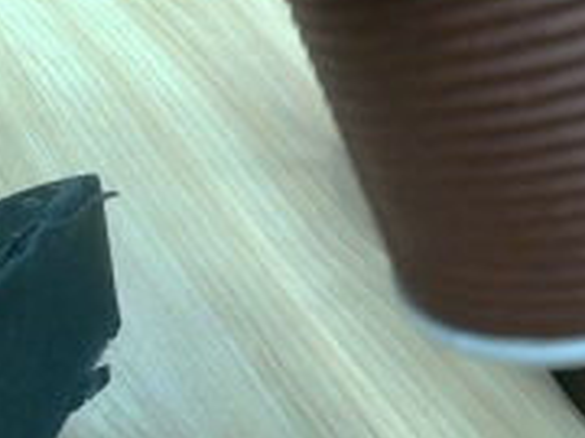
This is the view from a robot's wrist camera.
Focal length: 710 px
point (524, 254) camera distance ... 0.106 metres
depth of point (167, 296) ... 0.221 metres
greater camera distance (point (385, 394), point (89, 280)) ... Point (385, 394)
point (385, 394) → point (92, 219) length ... 0.161 metres
